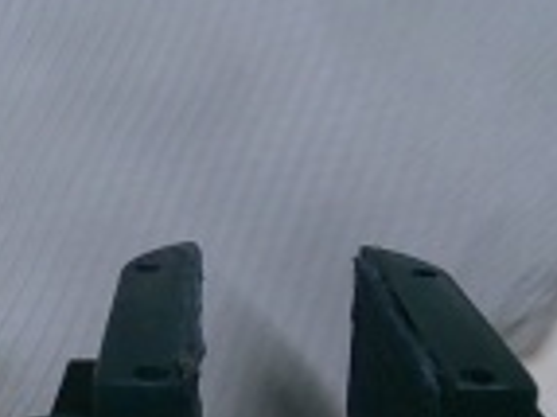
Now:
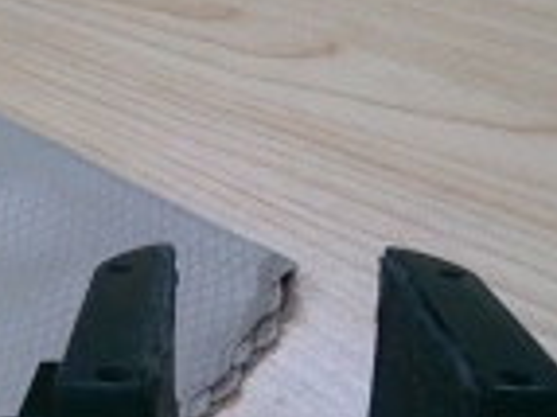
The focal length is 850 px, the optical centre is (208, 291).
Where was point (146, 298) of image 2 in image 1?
on the gripper
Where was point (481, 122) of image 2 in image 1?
out of view
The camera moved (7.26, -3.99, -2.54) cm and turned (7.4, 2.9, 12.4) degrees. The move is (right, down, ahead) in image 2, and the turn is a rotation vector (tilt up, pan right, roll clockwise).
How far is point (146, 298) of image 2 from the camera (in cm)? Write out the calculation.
Match in image 1: it moves with the camera, so can't triangulate
Depth ≈ 9.2 cm
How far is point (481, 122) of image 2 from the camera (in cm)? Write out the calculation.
Match in image 1: out of view, so can't triangulate
Depth ≈ 20.4 cm
